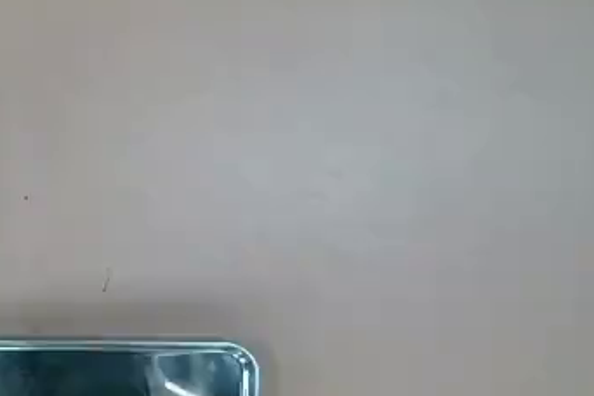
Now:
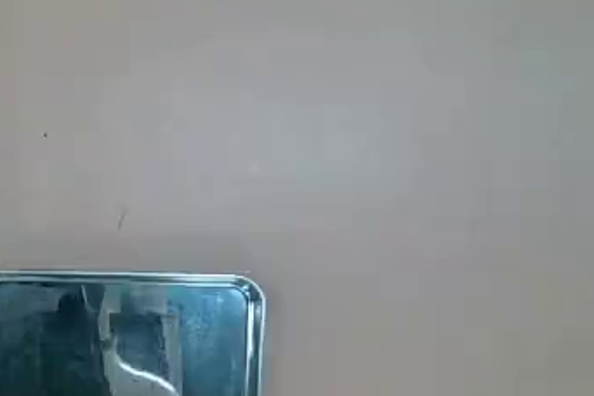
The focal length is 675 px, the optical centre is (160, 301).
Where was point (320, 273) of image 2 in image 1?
[320, 337]
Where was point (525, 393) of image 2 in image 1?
out of view
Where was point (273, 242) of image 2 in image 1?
[269, 304]
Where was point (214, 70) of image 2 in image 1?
[201, 125]
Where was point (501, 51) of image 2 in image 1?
[513, 94]
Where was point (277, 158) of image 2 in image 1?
[270, 216]
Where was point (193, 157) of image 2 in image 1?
[181, 216]
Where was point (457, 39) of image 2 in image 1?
[464, 83]
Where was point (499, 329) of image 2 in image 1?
[521, 395]
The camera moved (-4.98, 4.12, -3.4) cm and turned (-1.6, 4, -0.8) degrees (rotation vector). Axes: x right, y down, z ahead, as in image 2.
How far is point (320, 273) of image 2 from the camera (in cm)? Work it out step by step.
Same point in image 1: (320, 337)
Lens distortion: small
Without the rotation = (320, 337) rotated by (1.6, -4, 0.8) degrees = (270, 320)
Parallax in x = 270 - 320 = -50 px
Pixels from centre = 270 - 160 = 110 px
Depth = (focal length * move right - pixels from centre * move ahead) / parallax = (675 * (-4.98) - 110 * (-3.4)) / (-50) = (-3361.5 - (-374)) / (-50) = -2987.5 / (-50) = 59.8 cm
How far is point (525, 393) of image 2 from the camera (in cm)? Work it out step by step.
Same point in image 1: out of view, so can't triangulate
Estimated depth: about 62.4 cm
